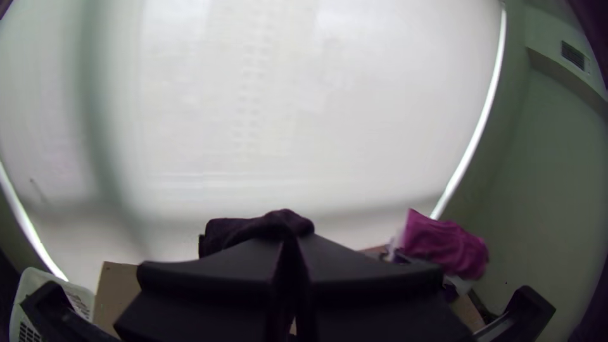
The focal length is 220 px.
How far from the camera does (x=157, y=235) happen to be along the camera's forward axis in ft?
1.810

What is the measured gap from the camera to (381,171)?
0.669 m

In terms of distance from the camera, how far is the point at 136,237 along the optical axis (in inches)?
20.95

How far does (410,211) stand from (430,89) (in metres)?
0.399

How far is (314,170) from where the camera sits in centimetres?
58.3

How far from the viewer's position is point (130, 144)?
1.271 ft

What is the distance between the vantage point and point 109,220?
0.461 meters

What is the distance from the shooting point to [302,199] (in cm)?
63.3

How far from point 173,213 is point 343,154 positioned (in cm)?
49.1

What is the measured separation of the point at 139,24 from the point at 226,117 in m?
0.276

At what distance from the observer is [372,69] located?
0.455 meters

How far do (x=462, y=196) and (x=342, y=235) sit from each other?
0.828 m

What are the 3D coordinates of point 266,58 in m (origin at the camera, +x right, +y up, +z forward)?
(-0.044, 0.229, 0.385)

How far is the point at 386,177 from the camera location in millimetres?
695

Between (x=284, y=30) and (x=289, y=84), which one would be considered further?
(x=289, y=84)

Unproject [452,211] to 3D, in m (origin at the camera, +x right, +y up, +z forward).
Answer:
(0.976, -0.215, 1.021)

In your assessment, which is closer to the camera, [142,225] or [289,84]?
[289,84]

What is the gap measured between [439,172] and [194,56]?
3.260 feet

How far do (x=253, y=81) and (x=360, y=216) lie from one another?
2.005 ft

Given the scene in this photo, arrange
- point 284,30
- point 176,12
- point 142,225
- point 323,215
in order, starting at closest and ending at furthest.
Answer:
point 176,12 < point 284,30 < point 142,225 < point 323,215

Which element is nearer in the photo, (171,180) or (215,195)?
(171,180)

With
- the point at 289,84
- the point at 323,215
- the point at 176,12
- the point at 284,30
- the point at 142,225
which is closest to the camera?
the point at 176,12

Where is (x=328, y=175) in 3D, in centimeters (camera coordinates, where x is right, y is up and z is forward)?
(11.2, 0.0, 61.0)
